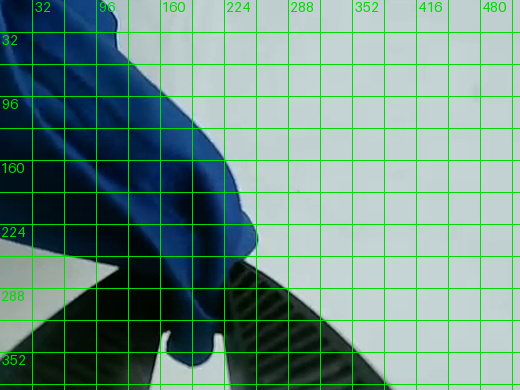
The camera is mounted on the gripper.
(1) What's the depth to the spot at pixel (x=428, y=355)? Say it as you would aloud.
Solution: Twenty-six centimetres.
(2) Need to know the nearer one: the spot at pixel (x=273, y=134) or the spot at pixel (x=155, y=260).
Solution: The spot at pixel (x=155, y=260).
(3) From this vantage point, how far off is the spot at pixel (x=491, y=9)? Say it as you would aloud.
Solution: Twenty-five centimetres.
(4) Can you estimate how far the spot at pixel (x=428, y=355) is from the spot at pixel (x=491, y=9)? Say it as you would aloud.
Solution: Sixteen centimetres.
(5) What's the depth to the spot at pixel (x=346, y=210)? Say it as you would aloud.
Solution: Twenty-three centimetres.
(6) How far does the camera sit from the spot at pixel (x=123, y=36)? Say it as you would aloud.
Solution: Nineteen centimetres.
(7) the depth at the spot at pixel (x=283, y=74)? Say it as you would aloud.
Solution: Twenty-one centimetres.
